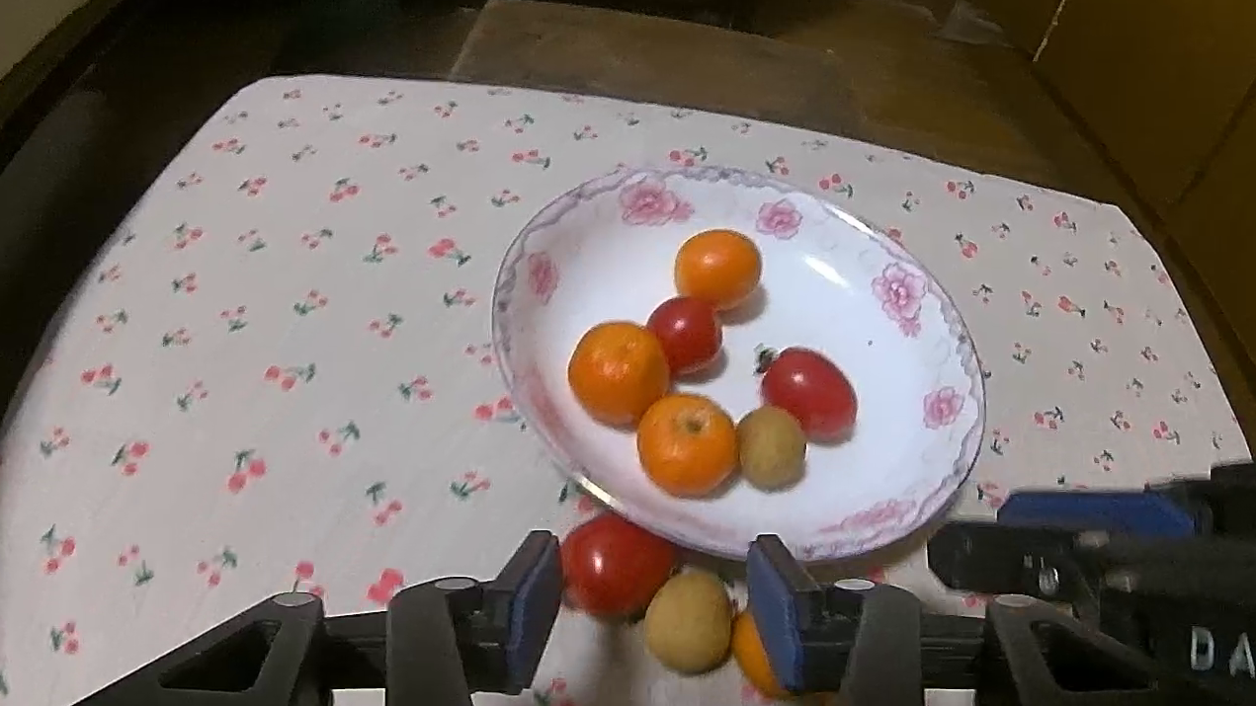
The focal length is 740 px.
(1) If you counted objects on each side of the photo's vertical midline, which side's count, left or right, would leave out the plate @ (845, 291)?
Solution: left
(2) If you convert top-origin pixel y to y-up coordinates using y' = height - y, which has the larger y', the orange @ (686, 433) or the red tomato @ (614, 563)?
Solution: the orange
